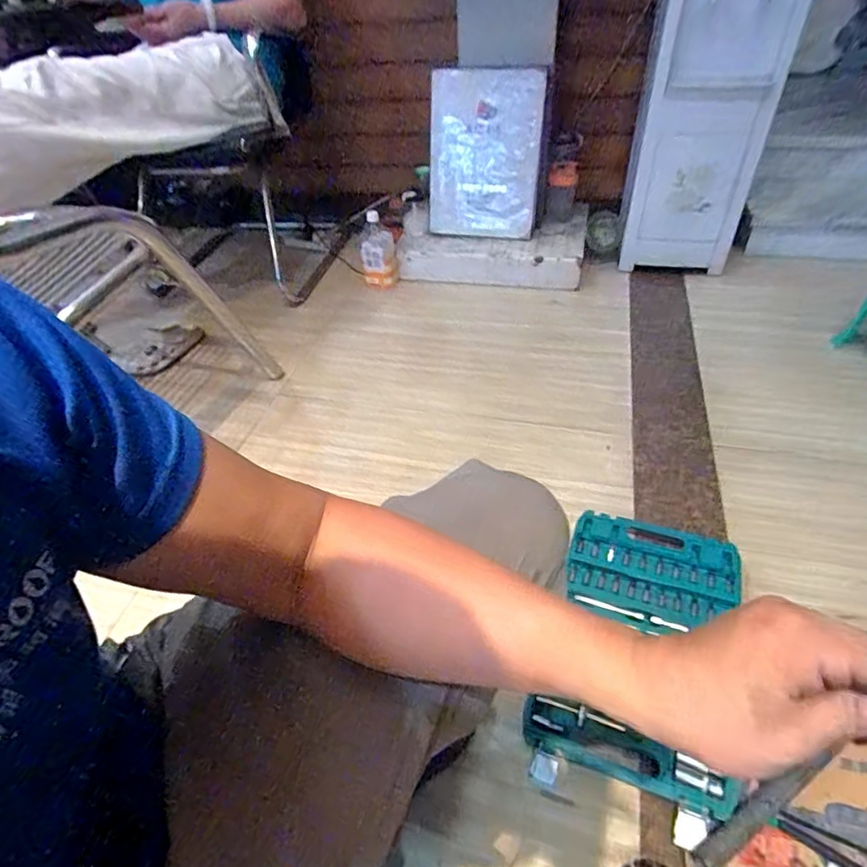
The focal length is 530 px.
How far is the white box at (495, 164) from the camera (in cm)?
144.5
